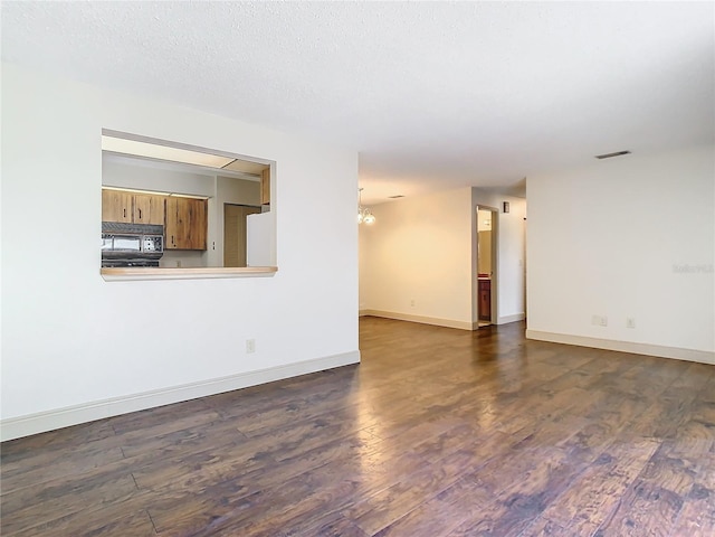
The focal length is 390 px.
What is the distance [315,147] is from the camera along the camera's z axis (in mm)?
3986

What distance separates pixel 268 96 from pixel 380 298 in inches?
222

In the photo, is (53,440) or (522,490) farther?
(53,440)

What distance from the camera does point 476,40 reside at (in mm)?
2178

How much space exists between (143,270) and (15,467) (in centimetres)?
134

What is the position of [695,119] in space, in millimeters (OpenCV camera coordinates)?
(2936, -1296, 3412)

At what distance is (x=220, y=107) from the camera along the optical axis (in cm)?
313

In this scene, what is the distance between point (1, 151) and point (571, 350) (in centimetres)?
574

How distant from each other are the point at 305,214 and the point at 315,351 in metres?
1.39

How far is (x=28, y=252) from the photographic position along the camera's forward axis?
250 centimetres

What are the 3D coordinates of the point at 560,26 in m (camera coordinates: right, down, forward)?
(1.06, -1.26, 2.05)

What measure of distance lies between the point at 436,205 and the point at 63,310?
18.7ft

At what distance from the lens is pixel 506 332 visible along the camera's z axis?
20.4 feet

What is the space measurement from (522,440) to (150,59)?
3231 mm

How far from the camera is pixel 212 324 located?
10.9 feet

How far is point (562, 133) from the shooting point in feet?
12.4

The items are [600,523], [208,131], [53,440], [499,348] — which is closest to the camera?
[600,523]

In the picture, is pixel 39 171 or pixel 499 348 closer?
pixel 39 171

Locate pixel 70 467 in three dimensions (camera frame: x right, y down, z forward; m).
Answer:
(-1.55, 1.07, 2.12)

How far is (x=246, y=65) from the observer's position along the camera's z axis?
2.45 m

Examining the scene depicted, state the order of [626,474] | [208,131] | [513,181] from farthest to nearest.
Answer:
[513,181] → [208,131] → [626,474]

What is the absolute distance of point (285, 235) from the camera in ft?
12.3

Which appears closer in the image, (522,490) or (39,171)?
(522,490)
